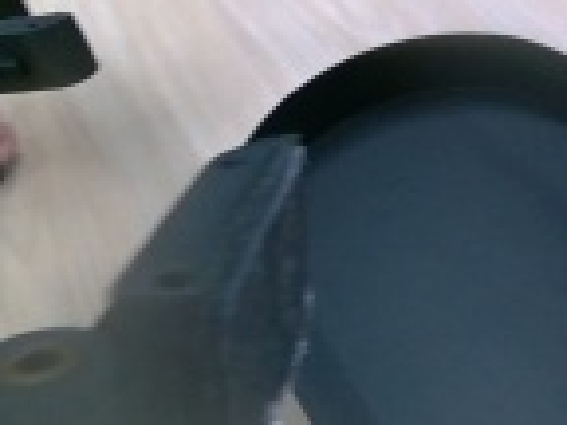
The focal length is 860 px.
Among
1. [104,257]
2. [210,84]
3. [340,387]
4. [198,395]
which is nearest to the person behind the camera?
[198,395]

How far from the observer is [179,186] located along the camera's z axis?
1.193ft

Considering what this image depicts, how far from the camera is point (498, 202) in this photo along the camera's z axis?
0.31 m

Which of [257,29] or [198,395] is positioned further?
[257,29]

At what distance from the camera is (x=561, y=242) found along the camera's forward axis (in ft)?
0.96

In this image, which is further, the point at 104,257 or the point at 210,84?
the point at 210,84

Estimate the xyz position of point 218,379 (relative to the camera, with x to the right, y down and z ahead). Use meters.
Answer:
(-0.005, 0.014, 0.078)

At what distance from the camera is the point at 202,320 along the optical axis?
7.6 centimetres

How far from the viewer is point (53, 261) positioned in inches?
13.93

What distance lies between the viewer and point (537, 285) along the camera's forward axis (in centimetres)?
28.4

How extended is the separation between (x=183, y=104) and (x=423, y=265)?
15.0 centimetres

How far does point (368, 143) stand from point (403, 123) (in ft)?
0.06

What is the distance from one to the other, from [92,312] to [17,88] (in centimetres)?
8.8

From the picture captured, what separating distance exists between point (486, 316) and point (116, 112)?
0.670 feet

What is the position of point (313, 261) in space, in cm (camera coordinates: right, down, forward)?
(1.2, 1.8, 31.7)

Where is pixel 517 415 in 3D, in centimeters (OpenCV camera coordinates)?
(7.1, 6.2, 25.7)

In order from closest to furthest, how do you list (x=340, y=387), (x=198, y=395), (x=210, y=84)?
(x=198, y=395)
(x=340, y=387)
(x=210, y=84)

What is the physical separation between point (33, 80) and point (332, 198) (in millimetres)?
114

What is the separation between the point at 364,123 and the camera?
0.36 meters

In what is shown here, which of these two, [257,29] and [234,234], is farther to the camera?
[257,29]

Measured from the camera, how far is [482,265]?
0.29 meters

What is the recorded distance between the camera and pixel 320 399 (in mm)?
280
